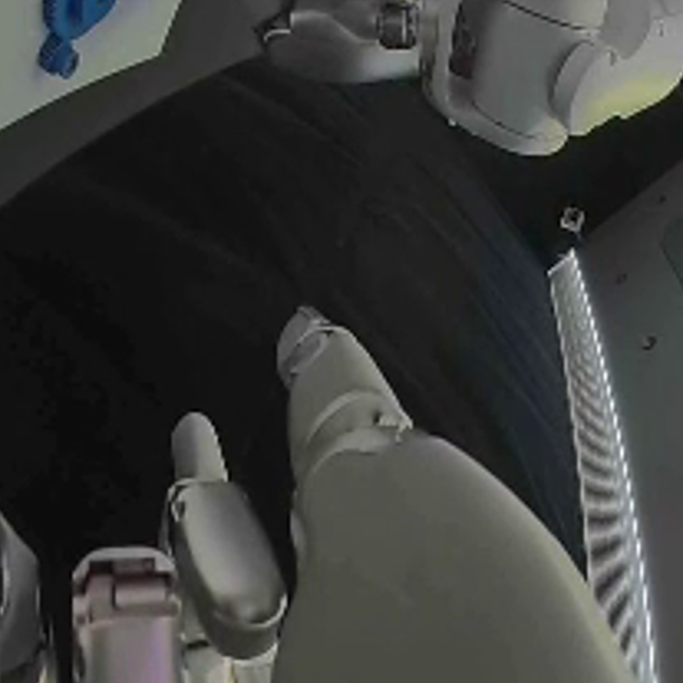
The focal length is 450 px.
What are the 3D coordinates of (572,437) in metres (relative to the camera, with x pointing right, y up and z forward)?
(1.012, -0.284, 1.795)

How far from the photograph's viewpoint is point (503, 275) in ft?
6.629

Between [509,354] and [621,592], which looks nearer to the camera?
[621,592]

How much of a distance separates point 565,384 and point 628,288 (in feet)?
1.765

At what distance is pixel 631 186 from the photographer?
239.5 cm

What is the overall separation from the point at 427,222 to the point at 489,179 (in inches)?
46.91

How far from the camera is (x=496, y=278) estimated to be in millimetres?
1934

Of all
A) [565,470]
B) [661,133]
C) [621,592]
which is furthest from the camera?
[661,133]

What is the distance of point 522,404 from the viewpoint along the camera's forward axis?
1524mm

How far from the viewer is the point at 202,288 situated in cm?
75.5

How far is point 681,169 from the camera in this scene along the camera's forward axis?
7.086ft

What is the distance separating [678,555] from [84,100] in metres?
1.678

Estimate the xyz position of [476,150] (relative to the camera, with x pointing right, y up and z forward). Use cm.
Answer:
(77.0, 92.0, 254.4)

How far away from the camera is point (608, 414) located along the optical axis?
172.0cm

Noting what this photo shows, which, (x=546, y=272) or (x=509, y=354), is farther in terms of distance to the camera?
(x=546, y=272)

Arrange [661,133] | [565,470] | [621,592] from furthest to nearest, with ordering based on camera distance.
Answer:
[661,133] > [565,470] > [621,592]

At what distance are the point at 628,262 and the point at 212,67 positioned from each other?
229.9 cm

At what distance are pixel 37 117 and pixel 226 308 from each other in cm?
48.5

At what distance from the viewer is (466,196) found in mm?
2205

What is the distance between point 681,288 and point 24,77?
2.289 m

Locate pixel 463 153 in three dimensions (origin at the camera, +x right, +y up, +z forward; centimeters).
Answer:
(69.8, 90.3, 256.5)

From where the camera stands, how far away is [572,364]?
6.852ft
